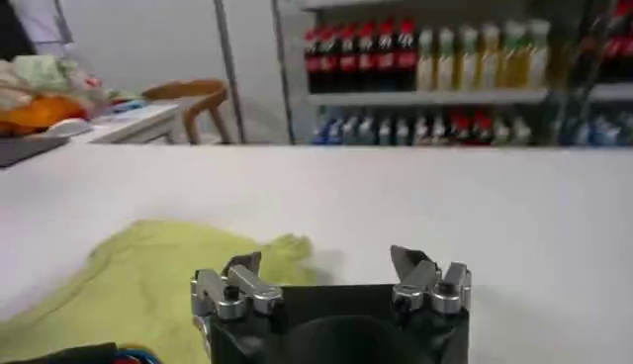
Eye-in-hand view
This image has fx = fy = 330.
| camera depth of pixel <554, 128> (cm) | 107.0 |
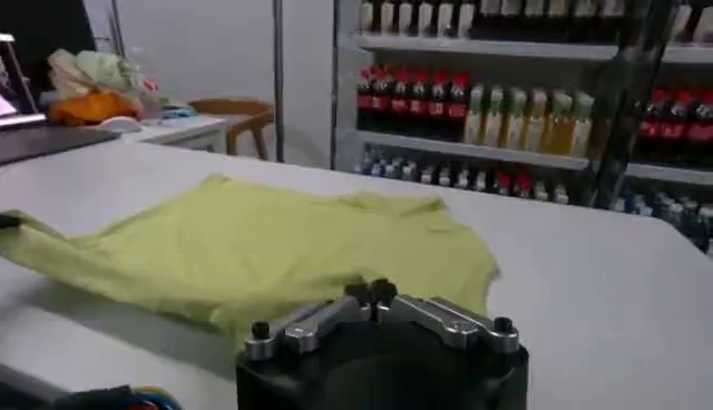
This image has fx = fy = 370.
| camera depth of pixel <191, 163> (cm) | 81.2 |
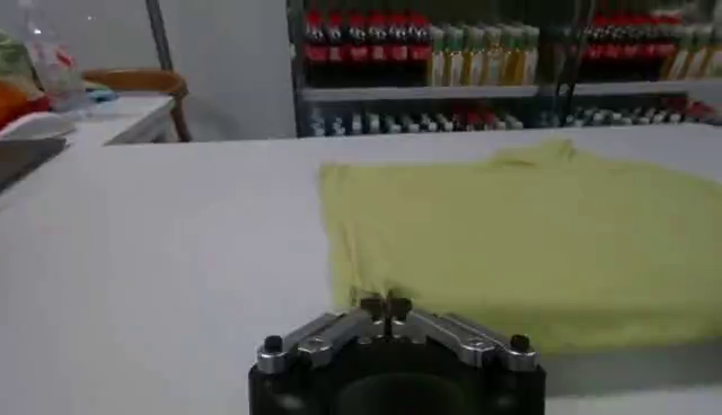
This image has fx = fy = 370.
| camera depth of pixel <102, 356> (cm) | 26.8 |
